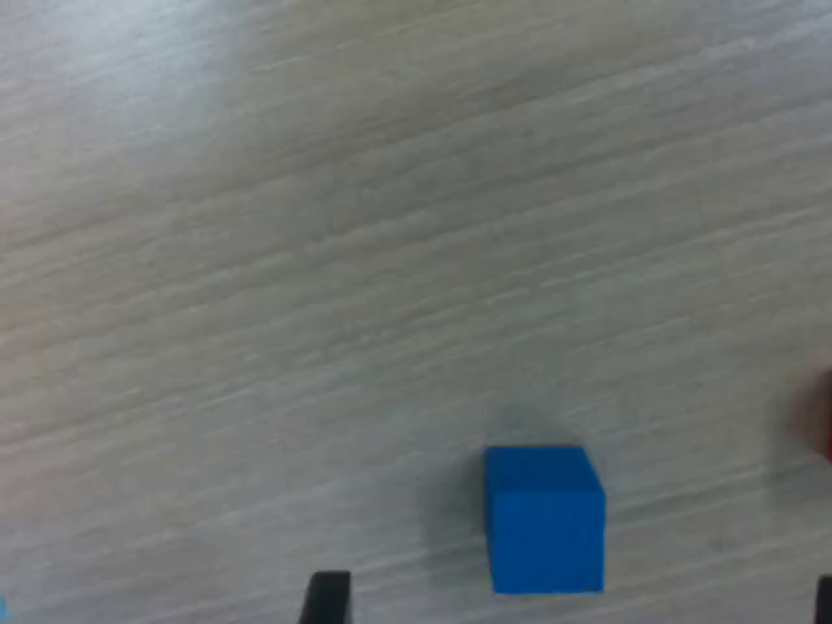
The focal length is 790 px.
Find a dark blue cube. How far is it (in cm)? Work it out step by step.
Location: (544, 493)
Edges: (545, 447), (545, 593)
Size in the image = 593 − 447 = 146 px
True size ≈ 3.5 cm
Depth = focal length × true size ÷ size in the image = 790 × 3.5 ÷ 146 = 18.9 cm
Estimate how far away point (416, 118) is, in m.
0.186
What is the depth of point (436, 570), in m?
0.210
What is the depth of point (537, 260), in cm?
19.3
